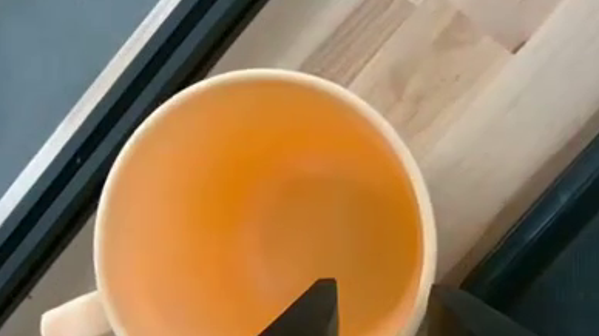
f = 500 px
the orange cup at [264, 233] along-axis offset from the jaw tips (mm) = 80
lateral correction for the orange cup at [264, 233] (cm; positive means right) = -3.8
